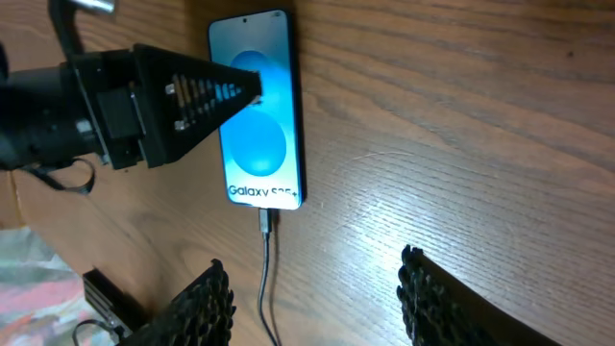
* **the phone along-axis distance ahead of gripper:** 19 centimeters
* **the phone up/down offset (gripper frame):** Up 6 centimeters
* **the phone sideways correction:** Left 4 centimeters
